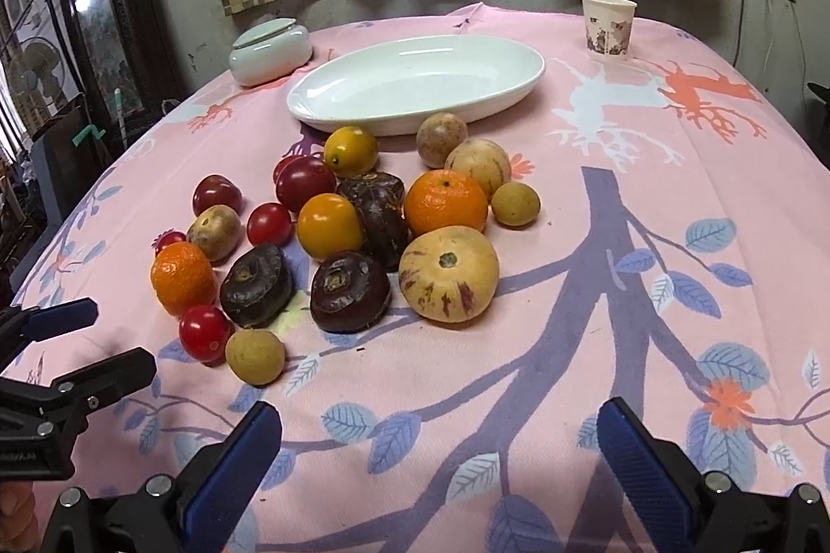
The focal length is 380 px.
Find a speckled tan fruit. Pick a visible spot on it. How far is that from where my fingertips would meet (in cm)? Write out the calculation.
Where the fingertips would meet: pixel (444, 399), depth ≈ 12.9 cm
Speckled tan fruit: pixel (450, 268), depth ≈ 16.4 cm
Ahead = object depth − fingertip depth = 16.4 − 12.9 = 3.5 cm
Right of the fingertips ≈ 0.3 cm
Down from the fingertips ≈ -4.8 cm
Straight-line distance = √(ahead² + right² + down²) = √(3.5² + 0.3² + (-4.8)²) = 5.9 cm
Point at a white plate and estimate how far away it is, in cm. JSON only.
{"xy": [385, 90], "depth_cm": 35.9}
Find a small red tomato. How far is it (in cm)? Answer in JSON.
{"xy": [203, 330], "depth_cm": 16.8}
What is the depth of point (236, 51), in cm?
43.6
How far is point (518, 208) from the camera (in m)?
0.20
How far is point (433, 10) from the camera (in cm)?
91.2
